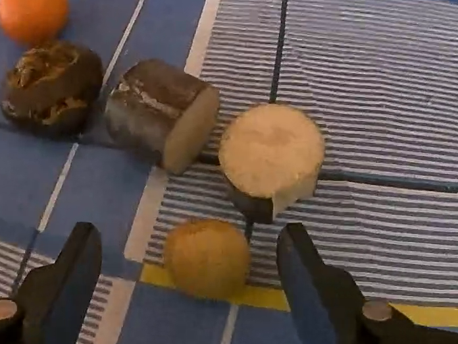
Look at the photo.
**If you sort the mandarin @ [32, 9] and the pale cut round by negative x ascending, which is at index 0, the mandarin @ [32, 9] or the pale cut round?**
The pale cut round.

**With y measured upward from the image's bottom edge, which of the dark wrinkled fruit @ [50, 88] or the pale cut round comes first when sorting by y ascending?**
The pale cut round.

**In a mirror-image copy of this picture, where would the dark wrinkled fruit @ [50, 88] be relative to the pale cut round: right or left?**
Right.

**If a vertical crop line were drawn between the small yellowish fruit @ [206, 256] and the mandarin @ [32, 9], which side, right or left, should you keep to retain the small yellowish fruit @ [206, 256]?**
Right.

**If the small yellowish fruit @ [206, 256] is struck on the side facing toward the dark wrinkled fruit @ [50, 88], which way does it get knocked from the camera's view, left or right?**
Right.

**If a depth cutoff kept only the closer of the mandarin @ [32, 9] and the pale cut round, would the mandarin @ [32, 9] be kept?**
No.

